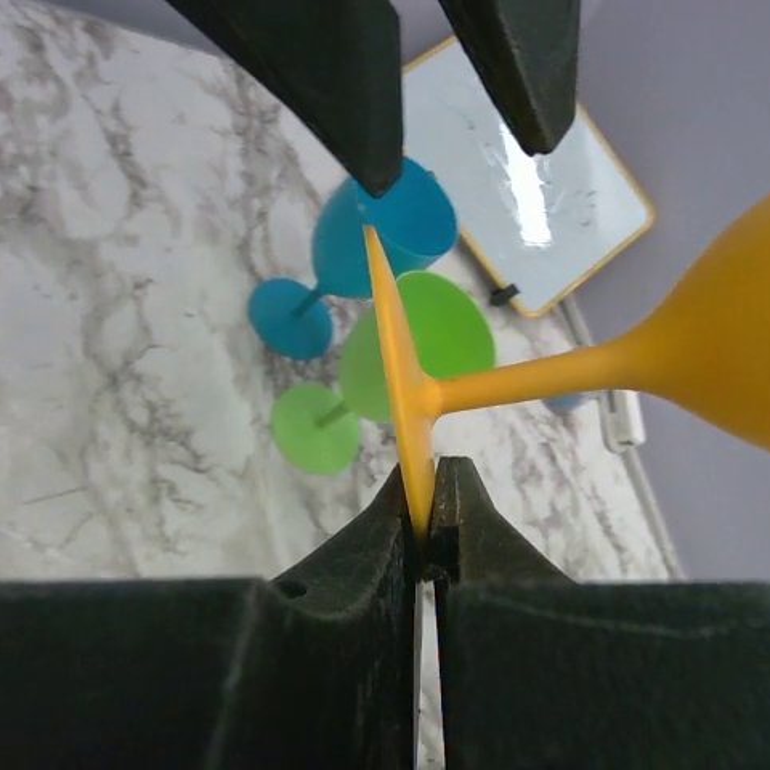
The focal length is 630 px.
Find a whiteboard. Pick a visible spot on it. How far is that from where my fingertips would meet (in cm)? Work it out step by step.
Where the fingertips would meet: pixel (434, 465), depth ≈ 14.9 cm
Whiteboard: pixel (544, 220), depth ≈ 70.2 cm
Ahead = object depth - fingertip depth = 70.2 - 14.9 = 55.3 cm
Right of the fingertips ≈ 9.7 cm
Down from the fingertips ≈ -20.4 cm
Straight-line distance = √(ahead² + right² + down²) = √(55.3² + 9.7² + (-20.4)²) = 59.7 cm
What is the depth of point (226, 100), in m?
0.57
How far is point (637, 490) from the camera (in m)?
0.74
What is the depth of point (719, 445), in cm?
70.4
